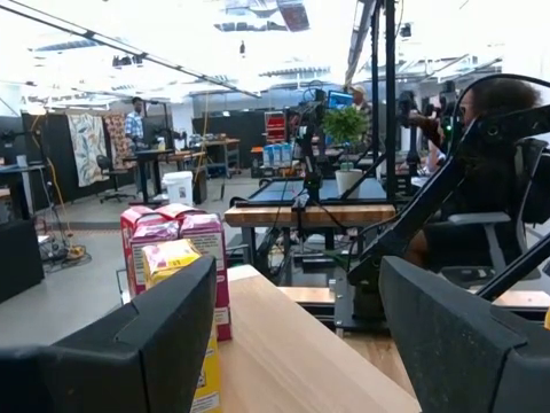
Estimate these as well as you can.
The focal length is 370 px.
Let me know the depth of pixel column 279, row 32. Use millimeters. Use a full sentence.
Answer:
The depth of pixel column 279, row 32 is 4919 millimeters.
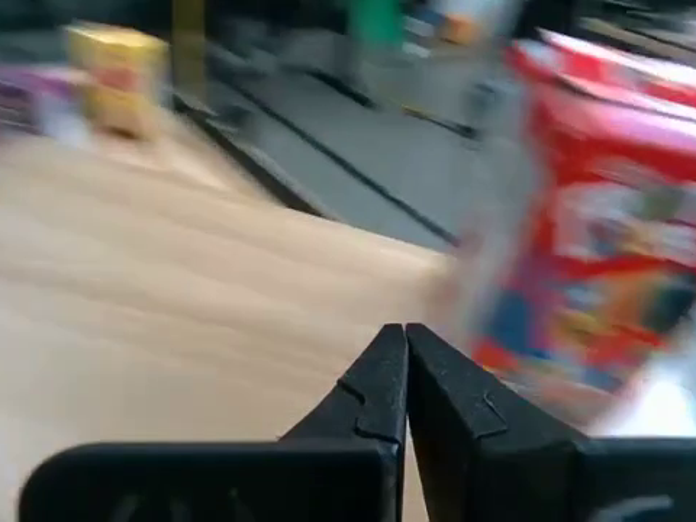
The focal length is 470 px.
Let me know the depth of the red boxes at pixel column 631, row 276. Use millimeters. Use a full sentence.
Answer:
The depth of the red boxes at pixel column 631, row 276 is 144 millimeters.
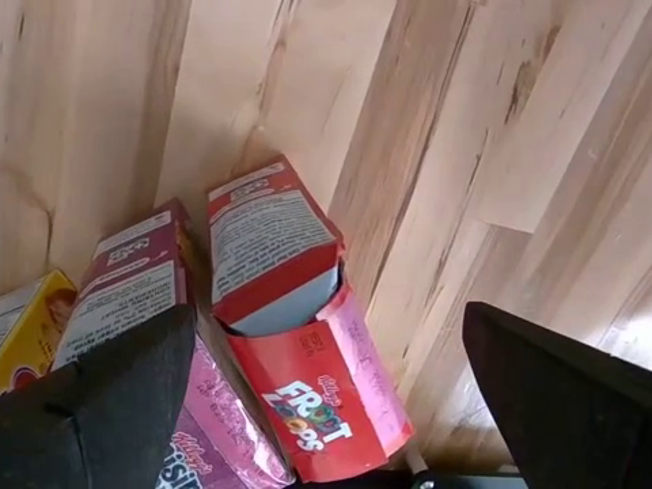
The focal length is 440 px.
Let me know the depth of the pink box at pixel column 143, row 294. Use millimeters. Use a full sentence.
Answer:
The depth of the pink box at pixel column 143, row 294 is 134 millimeters.
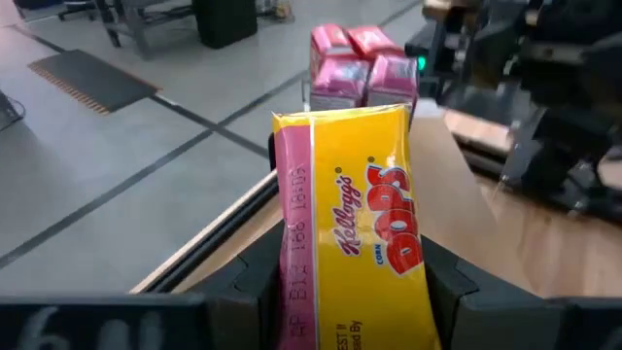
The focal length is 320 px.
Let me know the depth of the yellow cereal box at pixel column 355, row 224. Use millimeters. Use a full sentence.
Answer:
The depth of the yellow cereal box at pixel column 355, row 224 is 71 millimeters.
